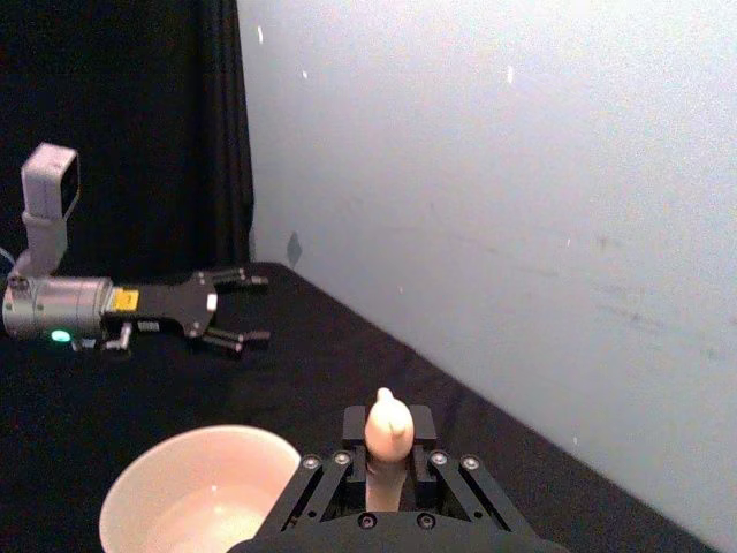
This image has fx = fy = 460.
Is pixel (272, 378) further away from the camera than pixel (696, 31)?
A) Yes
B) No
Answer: A) Yes
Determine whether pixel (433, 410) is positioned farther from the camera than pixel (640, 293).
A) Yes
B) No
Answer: A) Yes
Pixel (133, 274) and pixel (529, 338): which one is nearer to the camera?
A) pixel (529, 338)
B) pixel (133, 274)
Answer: A) pixel (529, 338)
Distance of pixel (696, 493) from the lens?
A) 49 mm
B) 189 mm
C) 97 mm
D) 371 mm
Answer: D) 371 mm
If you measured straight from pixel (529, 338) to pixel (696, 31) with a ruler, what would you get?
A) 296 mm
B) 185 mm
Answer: A) 296 mm
